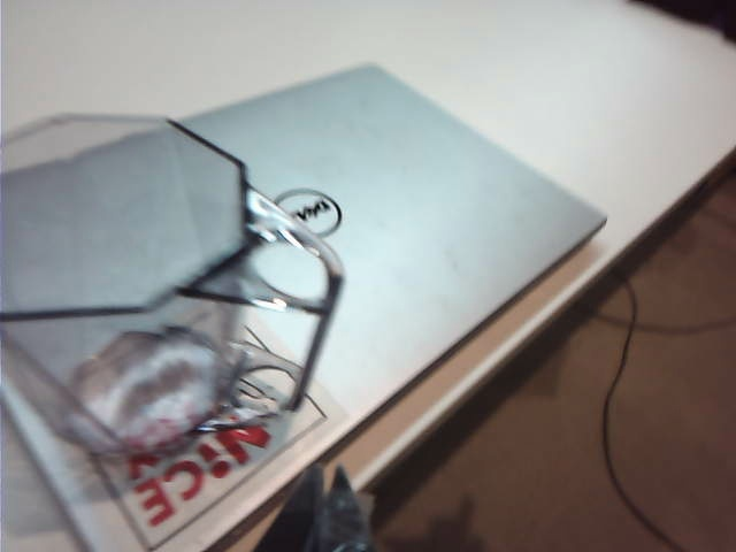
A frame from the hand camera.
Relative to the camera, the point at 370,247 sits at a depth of 29.0 centimetres.
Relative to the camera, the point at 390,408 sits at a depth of 23.3 centimetres.
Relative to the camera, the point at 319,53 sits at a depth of 47.7 centimetres.
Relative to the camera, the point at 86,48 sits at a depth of 41.4 centimetres.
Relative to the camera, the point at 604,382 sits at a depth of 113.2 centimetres.
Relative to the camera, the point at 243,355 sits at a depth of 23.1 centimetres.
